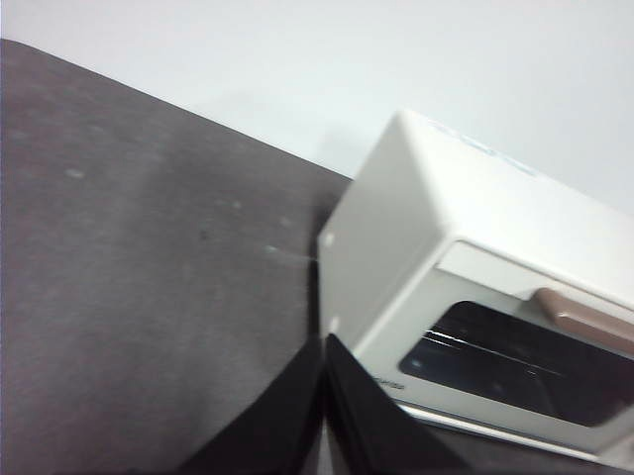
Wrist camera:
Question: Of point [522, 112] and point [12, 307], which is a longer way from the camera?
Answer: point [522, 112]

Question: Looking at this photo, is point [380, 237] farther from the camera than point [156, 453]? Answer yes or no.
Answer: yes

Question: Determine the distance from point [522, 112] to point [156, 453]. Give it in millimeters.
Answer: 684

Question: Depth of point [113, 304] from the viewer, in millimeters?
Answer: 369

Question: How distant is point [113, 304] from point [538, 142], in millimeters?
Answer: 679

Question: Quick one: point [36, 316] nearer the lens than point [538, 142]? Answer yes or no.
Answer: yes

